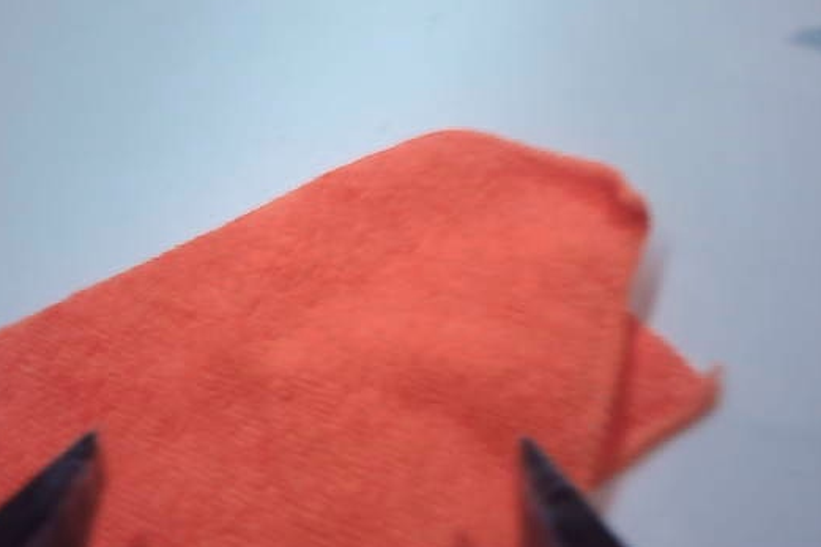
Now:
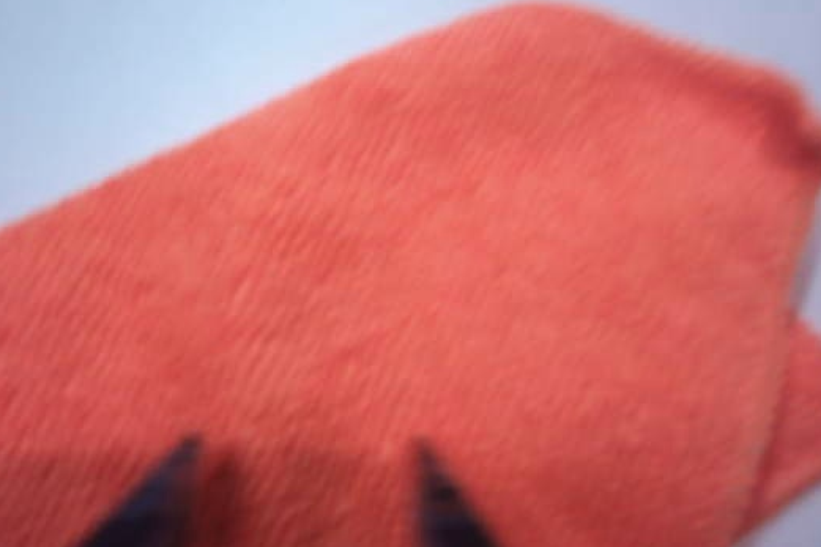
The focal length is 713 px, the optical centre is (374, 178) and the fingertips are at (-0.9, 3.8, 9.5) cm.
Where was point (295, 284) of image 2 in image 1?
[293, 307]
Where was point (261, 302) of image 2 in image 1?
[269, 319]
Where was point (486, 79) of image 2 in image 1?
[417, 179]
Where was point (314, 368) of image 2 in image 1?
[306, 356]
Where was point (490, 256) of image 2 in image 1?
[427, 285]
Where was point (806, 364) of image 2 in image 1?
[652, 355]
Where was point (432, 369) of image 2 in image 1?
[386, 356]
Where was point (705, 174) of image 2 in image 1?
[567, 231]
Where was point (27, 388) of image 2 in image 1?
[112, 379]
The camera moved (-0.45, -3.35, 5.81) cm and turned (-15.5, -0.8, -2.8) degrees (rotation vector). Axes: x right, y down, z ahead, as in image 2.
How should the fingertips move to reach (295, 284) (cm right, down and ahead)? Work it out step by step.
Same point in image 1: (293, 307)
Lens distortion: small
With the camera's turn undone = (293, 307) rotated by (15.5, 0.8, 2.8) degrees = (303, 109)
Shift in y = 109 - 284 = -175 px
Pixels from centre = 109 - 178 = -69 px
Depth = (focal length · move down - pixels from centre · move ahead) / shift = (713 · (-3.35) - (-69) · 5.81) / (-175) = (-2388.55 - (-400.89)) / (-175) = -1987.66 / (-175) = 11.4 cm
Right of the camera = (x - centre x) · depth / focal length = (295 - 374) · 11.4 / 713 = -1.3 cm
Down from the camera = (y - centre y) · depth / focal length = (284 - 178) · 11.4 / 713 = 1.7 cm
Offset = (right, down, depth) - fingertips = (-1.3, 1.7, 11.4) - (-0.9, 3.8, 9.5) = (-0.4, -2.1, 1.9) cm
Between the fingers? no
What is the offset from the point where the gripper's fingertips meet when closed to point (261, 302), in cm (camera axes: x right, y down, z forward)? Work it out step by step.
Same point in image 1: (269, 319)
Lens distortion: small
With the camera's turn undone = (269, 319) rotated by (15.5, 0.8, 2.8) degrees = (279, 119)
Shift in y = 119 - 302 = -183 px
Pixels from centre = 119 - 178 = -59 px
Depth = (focal length · move down - pixels from centre · move ahead) / shift = (713 · (-3.35) - (-59) · 5.81) / (-183) = (-2388.55 - (-342.79)) / (-183) = -2045.76 / (-183) = 11.2 cm
Right of the camera = (x - centre x) · depth / focal length = (261 - 374) · 11.2 / 713 = -1.8 cm
Down from the camera = (y - centre y) · depth / focal length = (302 - 178) · 11.2 / 713 = 1.9 cm
Offset = (right, down, depth) - fingertips = (-1.8, 1.9, 11.2) - (-0.9, 3.8, 9.5) = (-0.9, -1.9, 1.7) cm
Between the fingers? no
